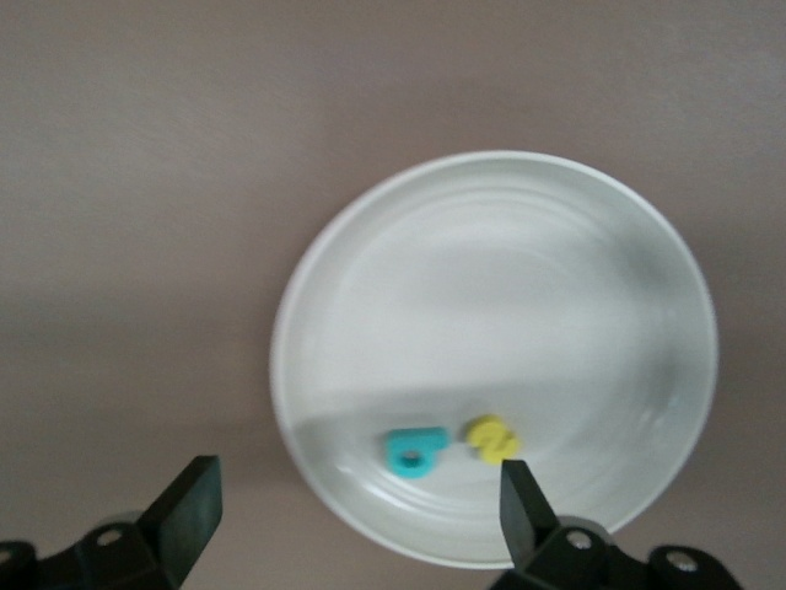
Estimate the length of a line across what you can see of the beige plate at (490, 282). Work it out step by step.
Physical span ≈ 19.9 cm
Opposite edges: (281, 429), (705, 284)
Span in pixels = √((705 − 281)² + (429 − 284)²) = 448 px
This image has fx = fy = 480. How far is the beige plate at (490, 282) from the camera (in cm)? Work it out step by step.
Depth = focal length × physical span ÷ span in pixels = 480 × 19.9 ÷ 448 = 21.3 cm
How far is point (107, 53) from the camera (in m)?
0.211
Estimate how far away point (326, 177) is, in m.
0.221
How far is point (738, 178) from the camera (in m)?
0.220
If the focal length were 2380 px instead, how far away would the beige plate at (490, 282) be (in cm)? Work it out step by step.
Depth = focal length × physical span ÷ span in pixels = 2380 × 19.9 ÷ 448 = 105.7 cm
